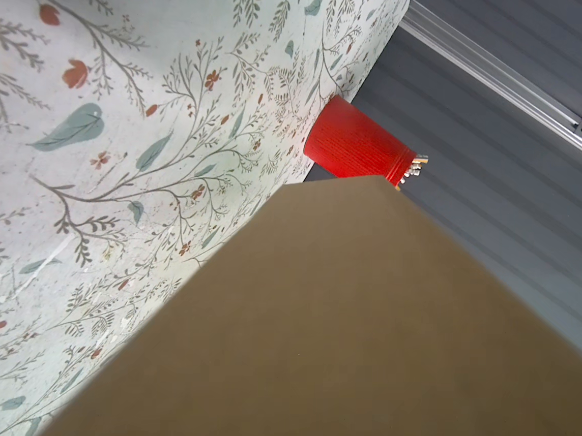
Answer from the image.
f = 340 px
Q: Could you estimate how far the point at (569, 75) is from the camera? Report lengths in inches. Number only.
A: 22.0
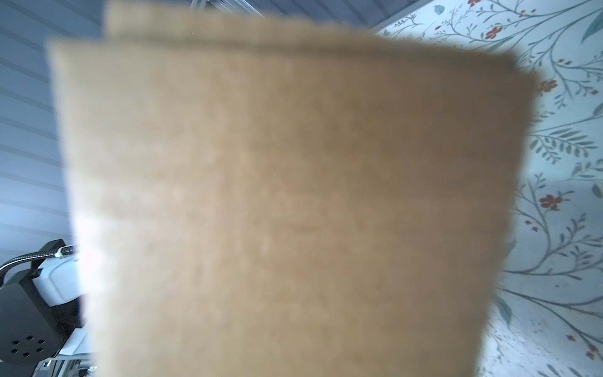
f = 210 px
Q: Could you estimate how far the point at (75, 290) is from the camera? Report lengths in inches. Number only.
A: 11.2
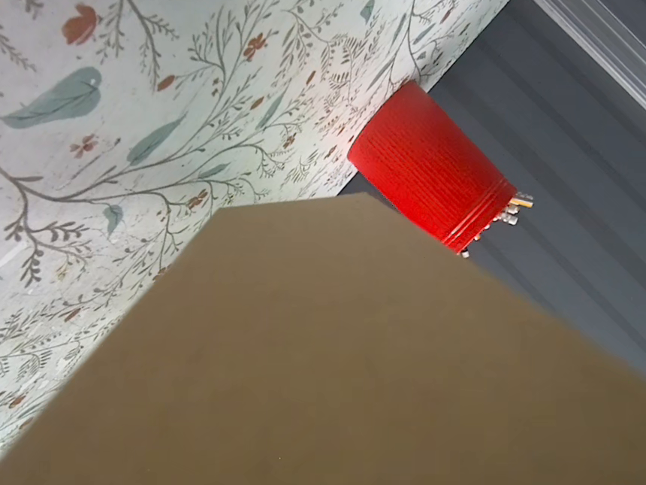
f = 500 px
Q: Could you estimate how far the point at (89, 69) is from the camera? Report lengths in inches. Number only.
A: 6.2
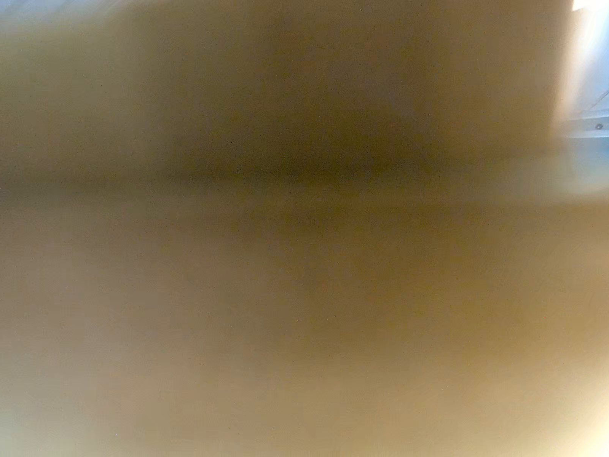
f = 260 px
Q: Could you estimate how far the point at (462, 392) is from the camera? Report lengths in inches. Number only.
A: 2.3
